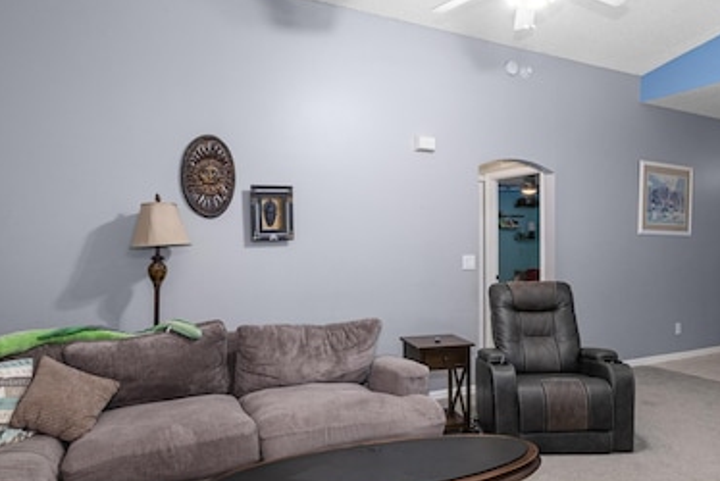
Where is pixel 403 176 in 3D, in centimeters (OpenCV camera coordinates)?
(36, -50, 451)

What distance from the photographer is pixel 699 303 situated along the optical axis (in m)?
6.04

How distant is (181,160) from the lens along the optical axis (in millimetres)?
3822

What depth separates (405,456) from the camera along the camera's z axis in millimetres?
2280

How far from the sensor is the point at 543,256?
5.20 metres

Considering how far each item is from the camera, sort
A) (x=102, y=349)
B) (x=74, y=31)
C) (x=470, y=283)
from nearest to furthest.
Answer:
(x=102, y=349) < (x=74, y=31) < (x=470, y=283)

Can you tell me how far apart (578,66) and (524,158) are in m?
1.14

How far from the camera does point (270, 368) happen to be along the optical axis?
3.41 meters

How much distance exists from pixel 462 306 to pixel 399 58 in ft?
6.82

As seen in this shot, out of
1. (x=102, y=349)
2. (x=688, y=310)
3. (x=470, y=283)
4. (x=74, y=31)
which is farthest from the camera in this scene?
(x=688, y=310)

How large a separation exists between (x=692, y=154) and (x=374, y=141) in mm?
3891

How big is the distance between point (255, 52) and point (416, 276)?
2023 millimetres

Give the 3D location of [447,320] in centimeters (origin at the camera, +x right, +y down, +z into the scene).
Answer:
(75, 68, 470)

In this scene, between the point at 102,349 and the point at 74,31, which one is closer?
the point at 102,349

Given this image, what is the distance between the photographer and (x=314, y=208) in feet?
13.8

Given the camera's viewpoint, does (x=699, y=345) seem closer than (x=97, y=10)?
No

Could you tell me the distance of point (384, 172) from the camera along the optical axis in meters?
4.44

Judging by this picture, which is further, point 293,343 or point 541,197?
point 541,197

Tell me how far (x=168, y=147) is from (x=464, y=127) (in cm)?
233

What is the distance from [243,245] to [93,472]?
6.11 ft

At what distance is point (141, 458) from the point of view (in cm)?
245

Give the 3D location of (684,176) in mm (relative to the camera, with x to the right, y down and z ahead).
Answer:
(3566, -708, 5923)

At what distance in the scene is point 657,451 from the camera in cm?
328
